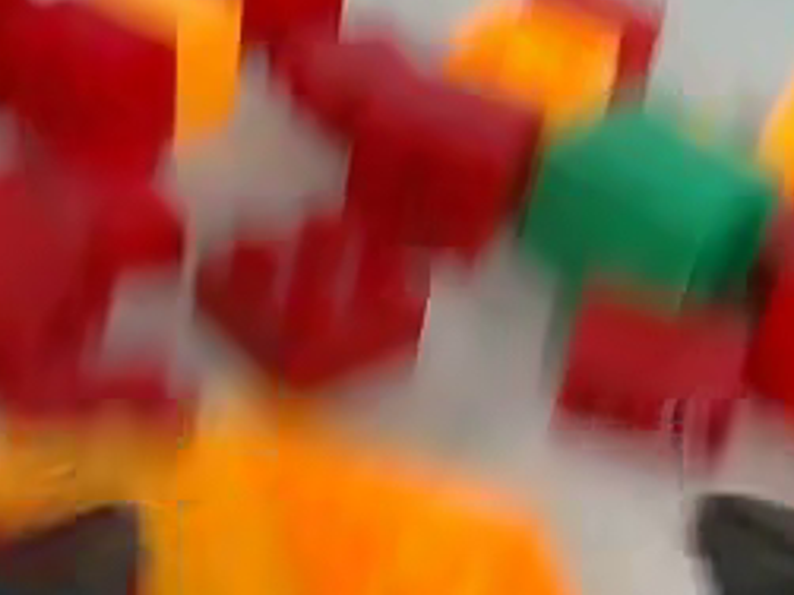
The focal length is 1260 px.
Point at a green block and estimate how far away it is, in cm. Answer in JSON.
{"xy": [637, 204], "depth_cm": 23.7}
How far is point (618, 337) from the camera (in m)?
0.229
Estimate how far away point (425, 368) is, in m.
0.238
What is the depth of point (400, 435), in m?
0.225
